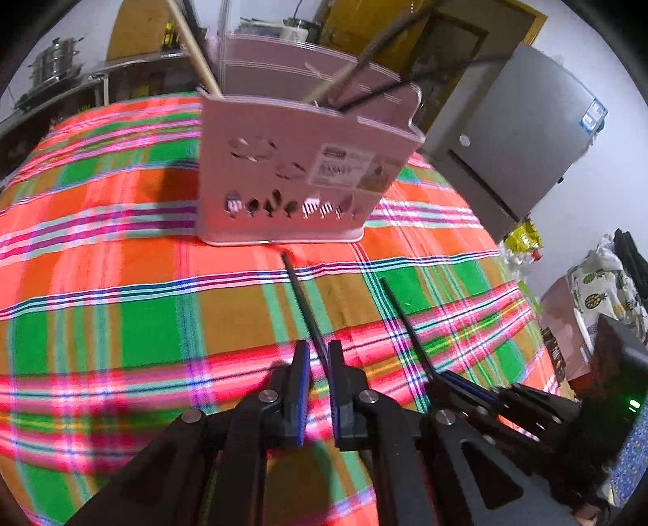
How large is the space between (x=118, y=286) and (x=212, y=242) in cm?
7.8

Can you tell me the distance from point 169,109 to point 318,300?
0.39 m

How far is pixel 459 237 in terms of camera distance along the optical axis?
0.29 metres

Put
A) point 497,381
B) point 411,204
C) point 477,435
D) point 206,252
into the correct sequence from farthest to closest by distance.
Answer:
1. point 411,204
2. point 497,381
3. point 206,252
4. point 477,435

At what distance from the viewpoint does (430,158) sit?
2438 millimetres

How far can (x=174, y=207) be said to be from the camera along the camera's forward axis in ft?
0.58

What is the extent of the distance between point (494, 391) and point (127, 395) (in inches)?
9.95

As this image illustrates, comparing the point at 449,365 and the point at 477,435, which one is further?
the point at 449,365

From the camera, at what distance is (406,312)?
0.648 feet

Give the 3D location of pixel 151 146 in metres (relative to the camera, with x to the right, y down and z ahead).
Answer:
(-0.187, -0.150, 0.195)

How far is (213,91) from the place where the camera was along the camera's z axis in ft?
0.28

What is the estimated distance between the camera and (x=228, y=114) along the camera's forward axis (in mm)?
97

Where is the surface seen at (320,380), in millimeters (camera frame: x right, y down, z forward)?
(-1, 60, 146)

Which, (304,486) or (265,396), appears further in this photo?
(304,486)

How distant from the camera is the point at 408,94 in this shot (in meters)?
0.15

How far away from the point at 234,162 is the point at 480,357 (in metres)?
0.26

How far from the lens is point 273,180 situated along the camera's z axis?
0.478 ft

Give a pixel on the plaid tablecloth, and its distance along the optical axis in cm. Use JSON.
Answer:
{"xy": [121, 283], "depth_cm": 12.8}

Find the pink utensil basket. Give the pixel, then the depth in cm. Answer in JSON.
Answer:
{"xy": [299, 178], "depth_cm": 15.0}
